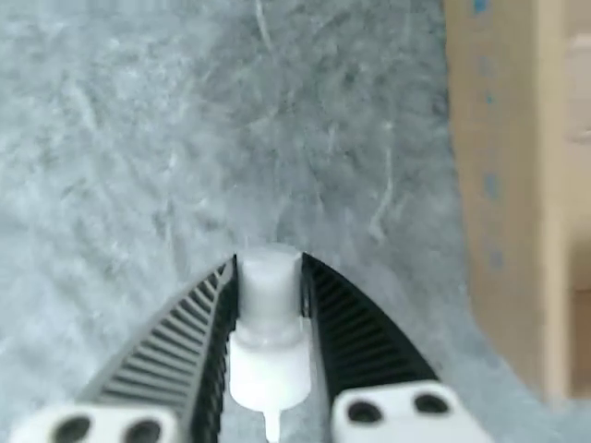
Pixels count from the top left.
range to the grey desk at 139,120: 13.6 cm
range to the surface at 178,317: 10.4 cm
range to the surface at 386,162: 13.9 cm
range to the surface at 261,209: 14.5 cm
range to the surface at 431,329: 16.0 cm
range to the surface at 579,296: 15.4 cm
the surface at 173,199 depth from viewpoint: 14.4 cm
